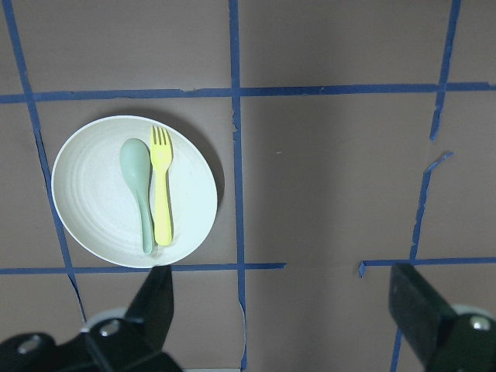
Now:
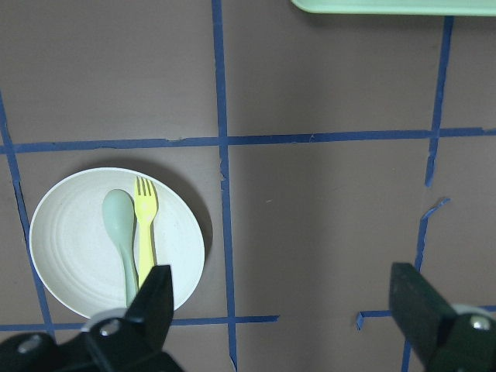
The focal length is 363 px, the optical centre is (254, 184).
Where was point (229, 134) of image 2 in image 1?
[241, 85]
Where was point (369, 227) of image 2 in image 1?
[374, 179]
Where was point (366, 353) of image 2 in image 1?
[367, 300]
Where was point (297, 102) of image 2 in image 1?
[308, 54]
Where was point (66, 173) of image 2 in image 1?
[84, 122]
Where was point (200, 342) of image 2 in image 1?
[211, 287]
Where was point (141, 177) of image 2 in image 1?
[157, 126]
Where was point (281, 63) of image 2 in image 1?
[294, 14]
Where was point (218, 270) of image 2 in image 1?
[229, 219]
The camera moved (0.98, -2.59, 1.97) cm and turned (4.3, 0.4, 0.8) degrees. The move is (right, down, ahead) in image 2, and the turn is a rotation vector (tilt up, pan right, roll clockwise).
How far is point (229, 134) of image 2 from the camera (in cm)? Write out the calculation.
Match in image 1: (241, 85)
Lens distortion: small
Corrected for the turn = (241, 85) rotated by (-4.3, -0.4, -0.8) degrees = (238, 114)
Shift in y = 114 − 134 = -20 px
Pixels from centre = 114 − 184 = -70 px
Depth = (focal length × move down − pixels from centre × move ahead) / shift = (363 × (-2.59) − (-70) × 1.97) / (-20) = (-940.17 − (-137.9)) / (-20) = -802.27 / (-20) = 40.1 cm
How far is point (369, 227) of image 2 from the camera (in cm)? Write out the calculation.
Match in image 1: (374, 179)
Lens distortion: small
Corrected for the turn = (374, 179) rotated by (-4.3, -0.4, -0.8) degrees = (371, 205)
Shift in y = 205 − 227 = -22 px
Pixels from centre = 205 − 184 = 21 px
Depth = (focal length × move down − pixels from centre × move ahead) / shift = (363 × (-2.59) − 21 × 1.97) / (-22) = (-940.17 − 41.37) / (-22) = -981.54 / (-22) = 44.6 cm
